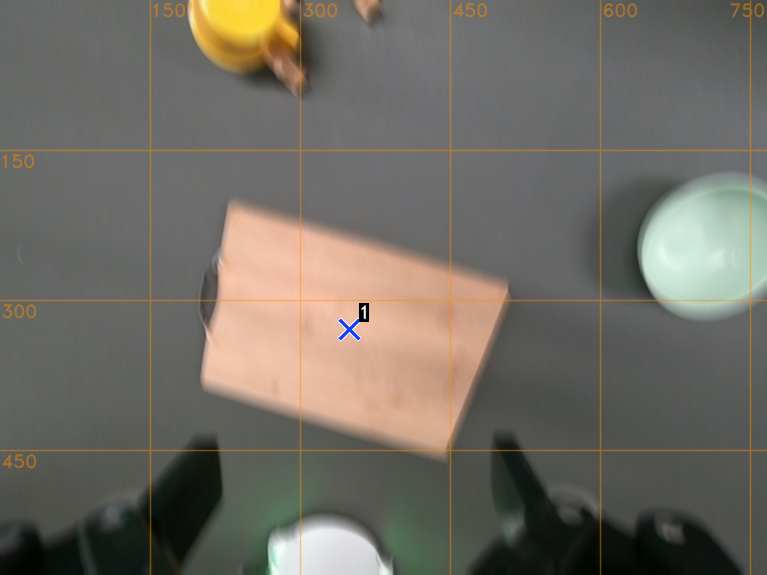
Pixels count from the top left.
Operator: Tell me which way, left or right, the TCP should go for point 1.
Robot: left
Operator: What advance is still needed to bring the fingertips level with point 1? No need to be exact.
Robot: 39 cm
